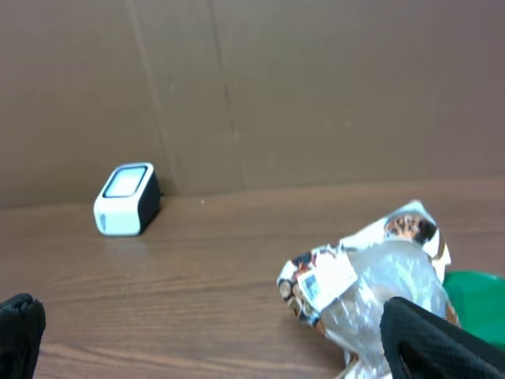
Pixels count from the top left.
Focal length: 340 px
[request] Do I correct left or right to get aligned with the green lid @ (496,310)?
[reply] Right
[request] Project the fingertip-to-green lid @ (496,310) vector onto the approach axis: how long is it?
[reply] 3.9 in
